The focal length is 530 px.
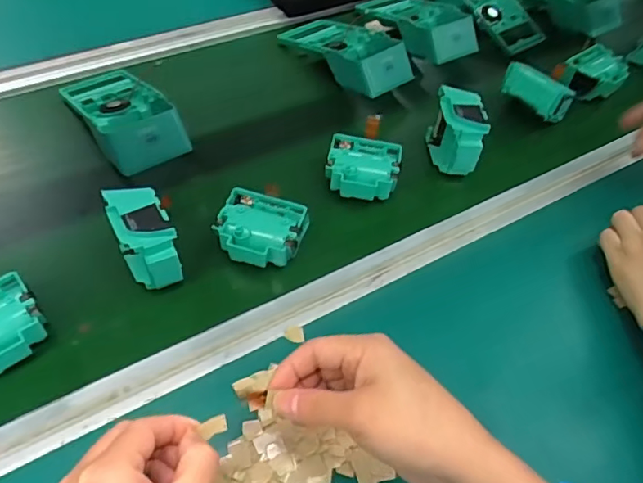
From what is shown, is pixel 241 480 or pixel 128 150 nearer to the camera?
pixel 241 480

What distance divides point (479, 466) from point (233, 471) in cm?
17.7

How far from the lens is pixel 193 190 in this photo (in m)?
0.548

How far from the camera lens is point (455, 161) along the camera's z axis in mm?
553

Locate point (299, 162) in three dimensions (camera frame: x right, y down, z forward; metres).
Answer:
(-0.025, -0.086, 0.578)

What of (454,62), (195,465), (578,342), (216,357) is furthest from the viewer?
(454,62)

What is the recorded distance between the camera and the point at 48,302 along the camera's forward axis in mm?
461

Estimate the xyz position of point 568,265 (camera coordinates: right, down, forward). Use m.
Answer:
(0.236, 0.023, 0.508)

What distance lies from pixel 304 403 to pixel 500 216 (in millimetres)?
308

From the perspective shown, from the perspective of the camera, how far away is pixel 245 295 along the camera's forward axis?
48.2 cm

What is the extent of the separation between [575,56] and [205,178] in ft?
1.622

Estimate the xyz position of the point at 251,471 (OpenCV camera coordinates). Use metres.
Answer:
(-0.050, 0.163, 0.377)

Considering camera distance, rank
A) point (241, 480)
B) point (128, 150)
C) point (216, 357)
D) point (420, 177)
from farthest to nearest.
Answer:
point (420, 177) → point (128, 150) → point (216, 357) → point (241, 480)

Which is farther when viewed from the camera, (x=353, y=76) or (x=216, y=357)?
(x=353, y=76)

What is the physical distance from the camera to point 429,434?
292mm

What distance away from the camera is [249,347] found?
1.456 ft

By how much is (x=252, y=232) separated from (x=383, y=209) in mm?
153

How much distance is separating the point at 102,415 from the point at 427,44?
1.856 ft

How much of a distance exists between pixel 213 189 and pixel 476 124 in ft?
0.909

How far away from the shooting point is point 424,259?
0.513 m

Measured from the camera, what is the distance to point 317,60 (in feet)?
2.311

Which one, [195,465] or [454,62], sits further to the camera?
[454,62]

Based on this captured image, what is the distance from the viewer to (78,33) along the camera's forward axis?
872mm
